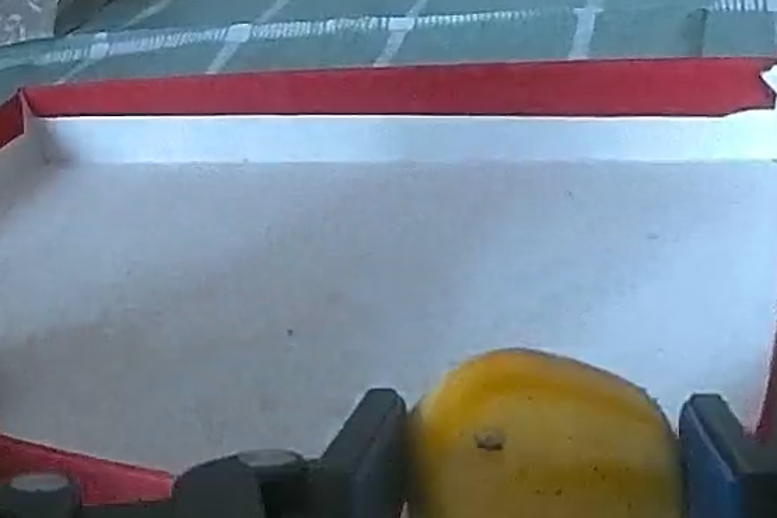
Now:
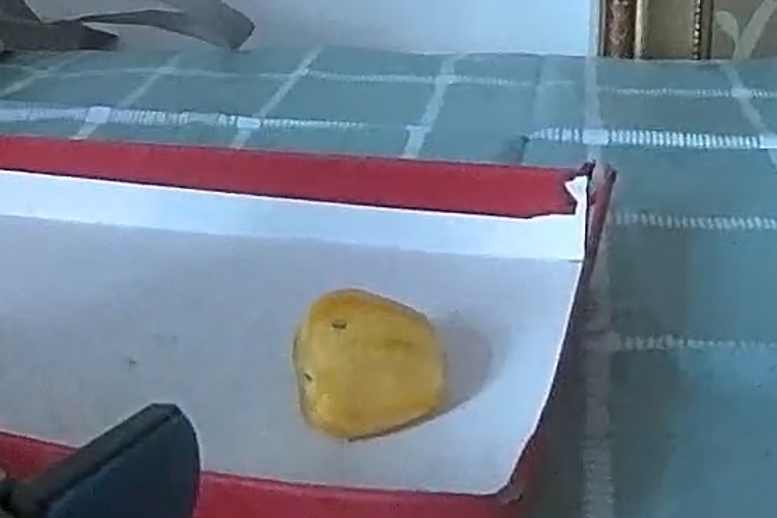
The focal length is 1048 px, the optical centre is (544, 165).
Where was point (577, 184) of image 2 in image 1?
[775, 73]
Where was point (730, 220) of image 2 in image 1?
out of view
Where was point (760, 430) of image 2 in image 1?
out of view
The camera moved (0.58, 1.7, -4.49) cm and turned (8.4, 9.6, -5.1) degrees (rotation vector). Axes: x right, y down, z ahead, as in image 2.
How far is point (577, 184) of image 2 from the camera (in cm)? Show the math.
In image 1: (775, 73)
Lens distortion: small
Corrected for the turn = (775, 73) rotated by (-8.4, -9.6, 5.1) degrees = (596, 240)
Parallax in y = 240 − 184 = 56 px
Pixels from centre = 240 − 165 = 75 px
Depth = (focal length × move down − pixels from centre × move ahead) / parallax = (1048 × 1.7 − 75 × (-4.49)) / 56 = (1781.6 − (-336.75)) / 56 = 2118.35 / 56 = 37.8 cm
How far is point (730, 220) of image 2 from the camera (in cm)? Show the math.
In image 1: out of view, so can't triangulate
Estimated depth ≈ 43.8 cm
